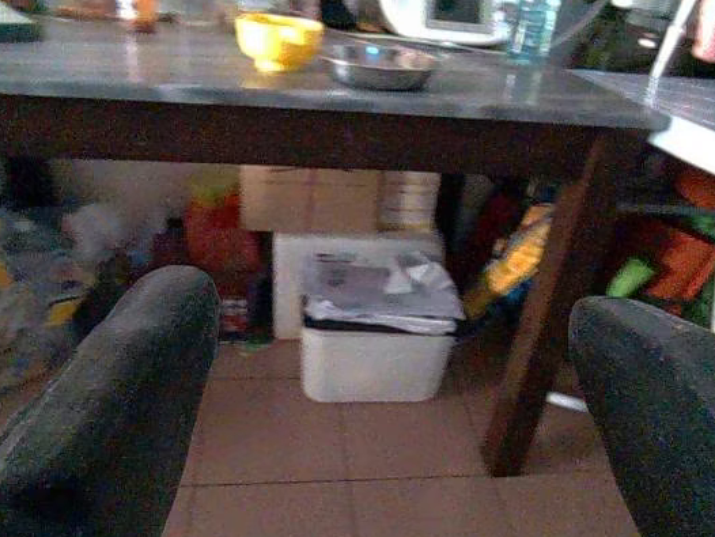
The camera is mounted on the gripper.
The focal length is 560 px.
**depth check: the point at [271, 67] vs the point at [585, 348], which is farther**
The point at [271, 67]

**the point at [680, 367] vs the point at [392, 104], which is further away**
The point at [392, 104]

**What's the depth of the point at [517, 16] in this frame?**
93.6 cm

**the depth at the point at [307, 292]?**
110.7 cm

**How far away does the point at [199, 252] sit from the point where this was shot?**
127.4 cm

**Using depth, how far is the point at [392, 104] from the point at [271, 67]?**
17.8 cm

**What's the 3D distance the point at [517, 16] to the point at [585, 348]?**
97.6 cm

**What is the distance between the point at [199, 252] and the point at [307, 292], measured point to point?**
32.4 cm

